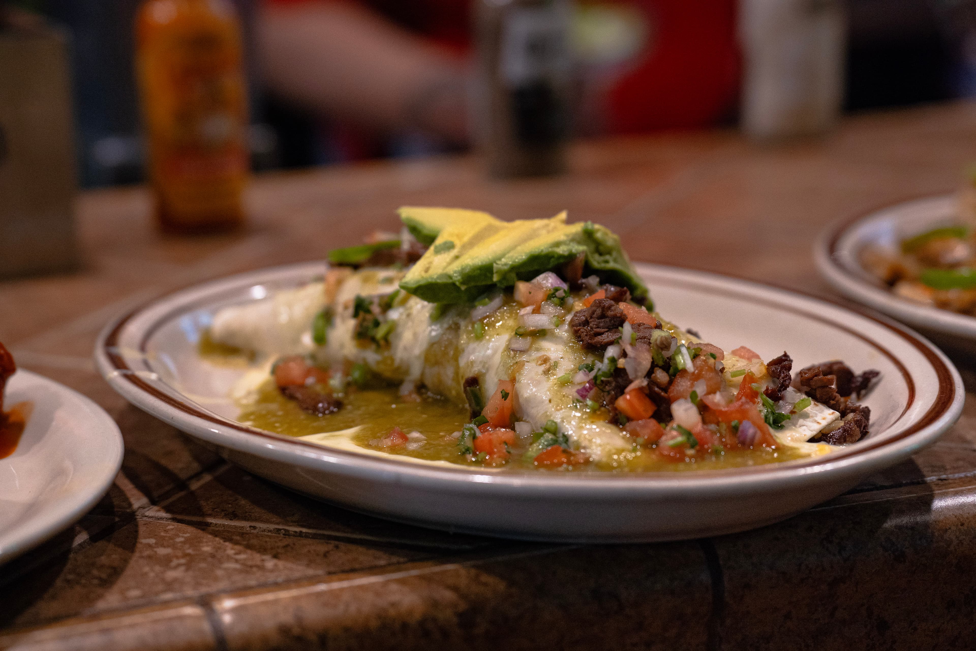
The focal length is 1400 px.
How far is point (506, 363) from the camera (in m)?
0.513
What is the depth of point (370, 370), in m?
0.571
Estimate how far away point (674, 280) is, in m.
0.639
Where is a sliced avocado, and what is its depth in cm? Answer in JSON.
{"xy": [504, 252], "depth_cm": 52.3}
